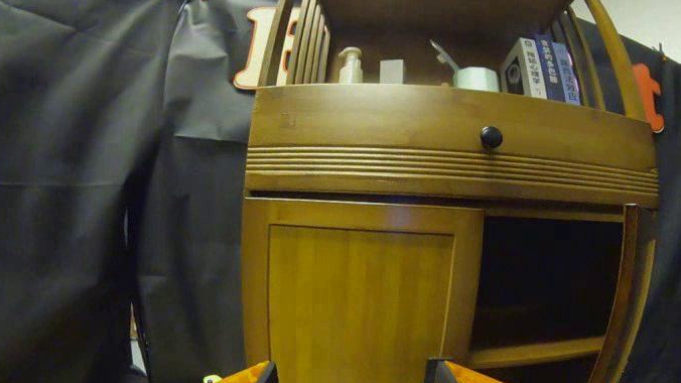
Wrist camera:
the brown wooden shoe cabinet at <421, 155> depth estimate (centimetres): 32.3
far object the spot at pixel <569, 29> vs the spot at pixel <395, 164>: spot at pixel <569, 29>
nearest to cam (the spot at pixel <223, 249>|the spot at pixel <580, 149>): spot at pixel <580, 149>
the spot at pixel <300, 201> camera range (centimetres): 33.2
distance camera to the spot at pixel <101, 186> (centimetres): 49.4
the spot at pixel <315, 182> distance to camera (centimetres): 33.4
